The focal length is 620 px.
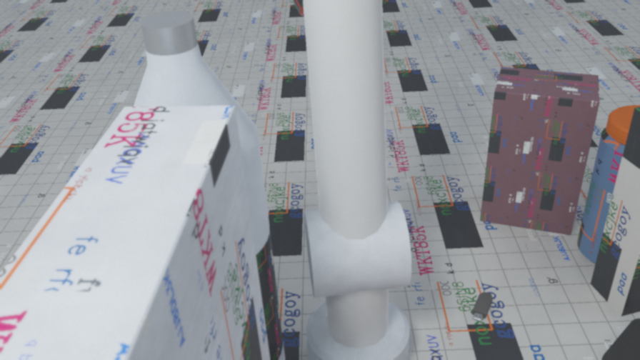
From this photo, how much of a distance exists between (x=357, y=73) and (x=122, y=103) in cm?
68.1

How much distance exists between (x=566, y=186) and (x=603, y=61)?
1.634 feet

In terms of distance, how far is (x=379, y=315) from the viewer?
49.3cm

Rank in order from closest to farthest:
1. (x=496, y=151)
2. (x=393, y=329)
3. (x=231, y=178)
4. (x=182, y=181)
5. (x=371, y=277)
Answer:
1. (x=182, y=181)
2. (x=231, y=178)
3. (x=371, y=277)
4. (x=393, y=329)
5. (x=496, y=151)

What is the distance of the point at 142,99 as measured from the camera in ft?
1.206

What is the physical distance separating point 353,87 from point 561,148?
0.302 metres

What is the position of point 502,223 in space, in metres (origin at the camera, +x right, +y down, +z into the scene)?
(0.199, 0.047, 0.682)

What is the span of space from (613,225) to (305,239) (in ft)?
0.998

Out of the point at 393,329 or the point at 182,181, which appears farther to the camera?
the point at 393,329

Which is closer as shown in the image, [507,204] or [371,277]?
[371,277]

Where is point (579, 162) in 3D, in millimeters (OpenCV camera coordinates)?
(255, -17, 615)

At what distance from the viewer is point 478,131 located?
33.79 inches

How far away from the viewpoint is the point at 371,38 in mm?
396

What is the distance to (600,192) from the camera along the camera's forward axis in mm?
582

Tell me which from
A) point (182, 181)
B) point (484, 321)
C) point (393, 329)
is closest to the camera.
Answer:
point (182, 181)

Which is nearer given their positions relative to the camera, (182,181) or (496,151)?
(182,181)

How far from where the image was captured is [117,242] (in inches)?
9.14

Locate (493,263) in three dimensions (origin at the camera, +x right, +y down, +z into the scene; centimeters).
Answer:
(17.5, 8.5, 63.2)

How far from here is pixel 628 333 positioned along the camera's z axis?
536 mm

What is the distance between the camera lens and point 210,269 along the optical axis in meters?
0.277

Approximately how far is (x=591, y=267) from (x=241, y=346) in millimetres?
420

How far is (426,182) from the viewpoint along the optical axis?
2.496 feet

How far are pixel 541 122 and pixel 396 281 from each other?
0.252m
